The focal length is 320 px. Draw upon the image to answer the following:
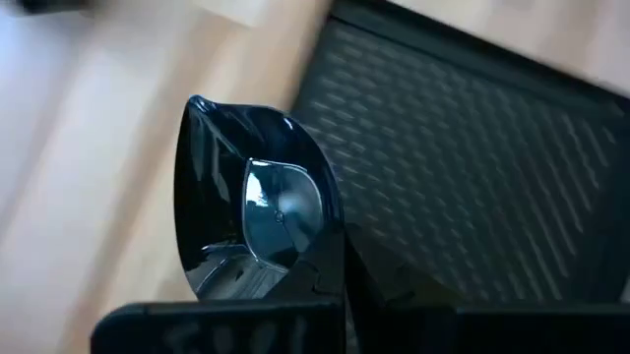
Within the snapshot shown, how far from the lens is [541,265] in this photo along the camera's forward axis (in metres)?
0.211

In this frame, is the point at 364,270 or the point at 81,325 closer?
the point at 364,270

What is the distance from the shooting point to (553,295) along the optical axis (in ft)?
0.695

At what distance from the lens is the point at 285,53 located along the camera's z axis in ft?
0.657

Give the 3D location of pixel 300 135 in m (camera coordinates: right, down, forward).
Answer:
(-0.006, -0.017, 0.120)

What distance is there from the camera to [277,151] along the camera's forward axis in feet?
0.397

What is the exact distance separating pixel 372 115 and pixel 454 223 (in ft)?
0.290

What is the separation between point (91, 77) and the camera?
0.193 meters

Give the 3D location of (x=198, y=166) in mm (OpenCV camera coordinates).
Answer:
(-48, -5, 128)

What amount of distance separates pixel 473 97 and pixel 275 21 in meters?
0.137

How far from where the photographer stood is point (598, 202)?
0.695 ft

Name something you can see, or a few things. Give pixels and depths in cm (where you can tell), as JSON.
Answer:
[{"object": "black mesh tray", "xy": [472, 187]}, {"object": "glossy black mini plate", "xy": [250, 221], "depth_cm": 12.5}]

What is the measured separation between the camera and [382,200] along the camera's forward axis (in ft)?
0.670

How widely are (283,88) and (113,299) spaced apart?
0.169 metres

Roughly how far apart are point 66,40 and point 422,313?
246 mm

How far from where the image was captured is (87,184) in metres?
0.194

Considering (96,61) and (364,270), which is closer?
(364,270)
